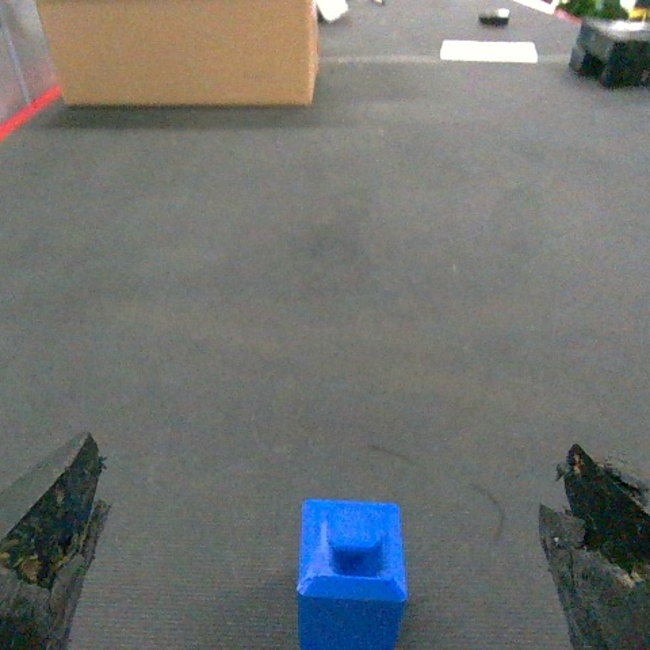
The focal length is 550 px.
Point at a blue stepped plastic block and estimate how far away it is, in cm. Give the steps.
Pixel: (351, 554)
Edge pixels: (299, 574), (405, 574)
Size in the image = 405 − 299 = 106 px
Actual size ≈ 4.4 cm
Depth = focal length × actual size ÷ size in the image = 550 × 4.4 ÷ 106 = 22.8 cm
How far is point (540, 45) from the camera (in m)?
1.336
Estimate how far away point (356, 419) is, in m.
0.390
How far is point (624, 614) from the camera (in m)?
0.079
